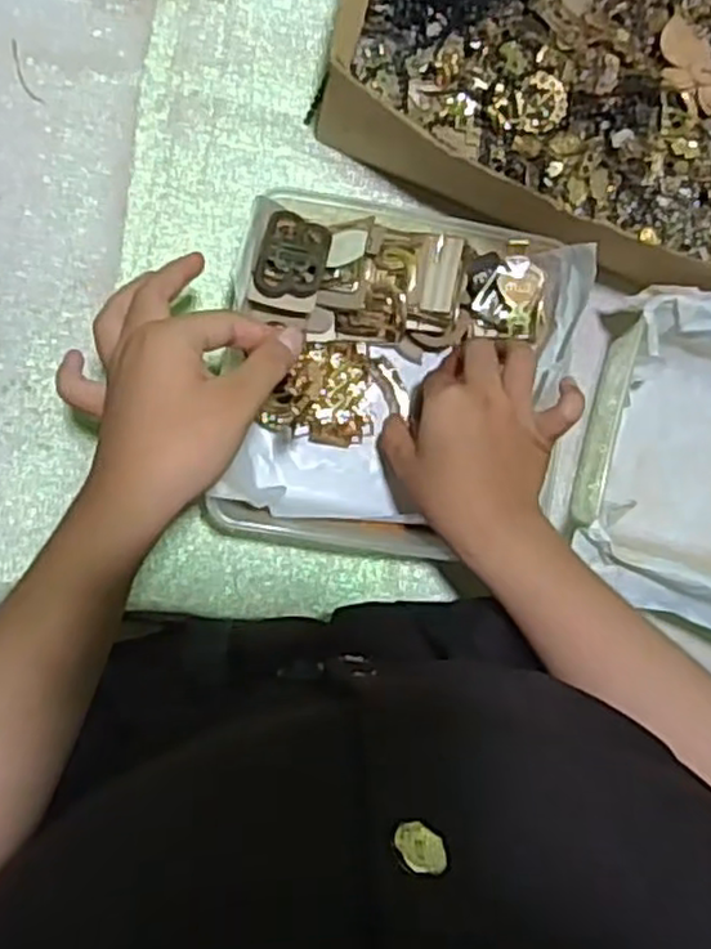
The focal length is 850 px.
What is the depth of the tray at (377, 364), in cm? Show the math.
Endpoints: (231, 303), (570, 355)
Physical size ≈ 20.7 cm
Size in the image = √((570 - 231)² + (355 - 303)²) = 343 px
Distance from the camera = focal length · physical size / size in the image = 850 · 20.7 / 343 = 51.3 cm
